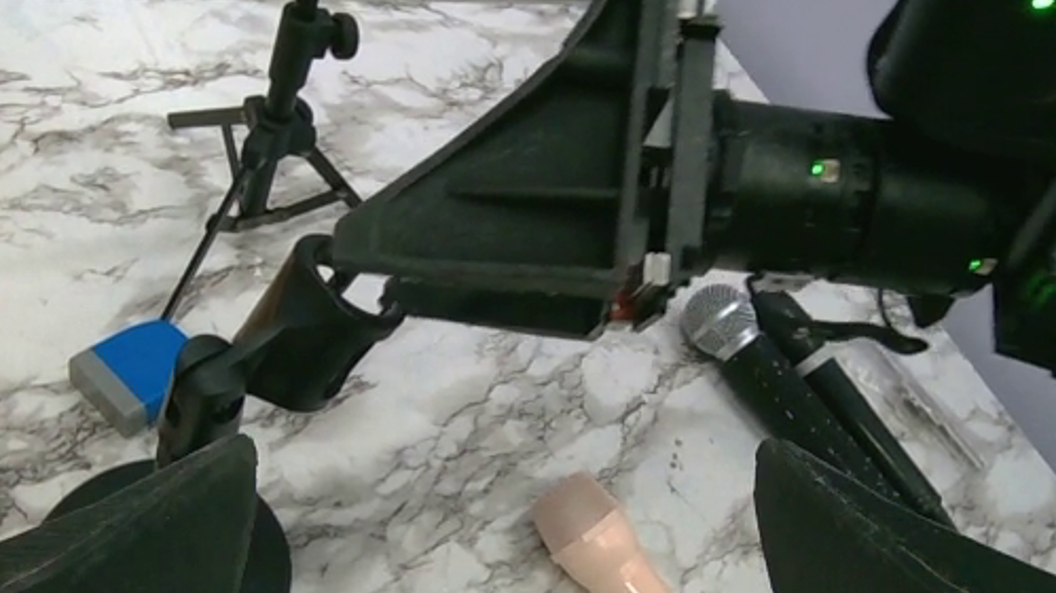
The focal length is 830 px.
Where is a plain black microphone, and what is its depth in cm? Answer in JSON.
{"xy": [720, 327], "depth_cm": 58.1}
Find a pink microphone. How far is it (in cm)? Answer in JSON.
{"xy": [585, 528], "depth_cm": 43.8}
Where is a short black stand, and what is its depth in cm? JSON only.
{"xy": [278, 119], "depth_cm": 42.5}
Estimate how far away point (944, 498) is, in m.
0.65
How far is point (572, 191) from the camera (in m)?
0.22
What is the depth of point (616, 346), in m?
0.58
